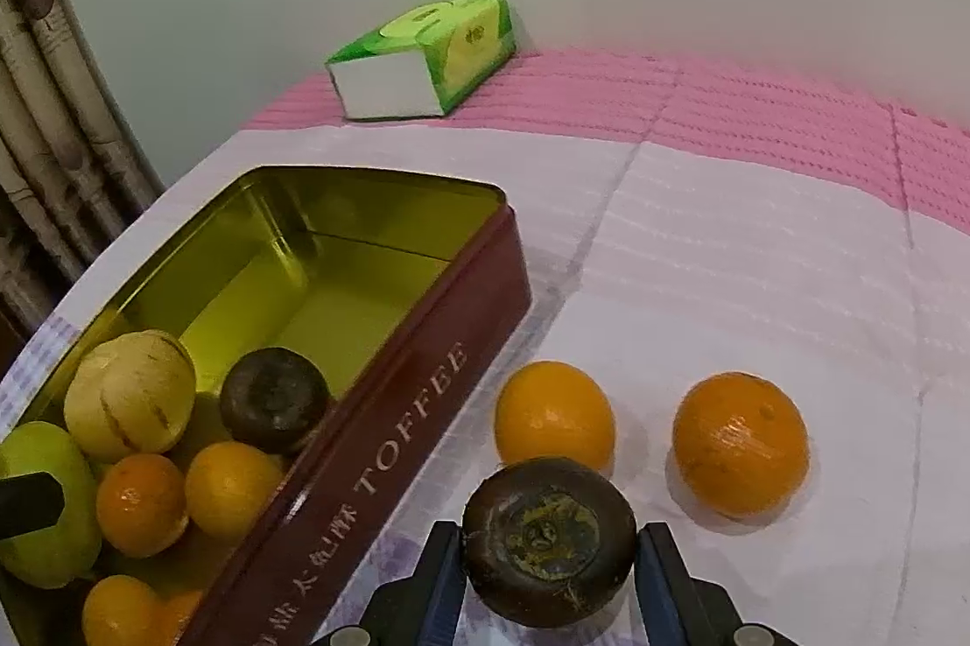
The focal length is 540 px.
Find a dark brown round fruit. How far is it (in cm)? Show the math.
Location: (550, 555)
Endpoints: (462, 543), (636, 543)
Apparent size = 636 - 462 = 174 px
Real size ≈ 3.6 cm
Distance = focal length × real size / apparent size = 540 × 3.6 / 174 = 11.2 cm
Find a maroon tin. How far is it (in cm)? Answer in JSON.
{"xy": [412, 402], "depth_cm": 16.3}
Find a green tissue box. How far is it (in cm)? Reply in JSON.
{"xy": [425, 56], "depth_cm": 30.5}
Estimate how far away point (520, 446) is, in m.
0.150
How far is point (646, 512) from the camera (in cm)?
15.8
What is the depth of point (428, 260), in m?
0.240
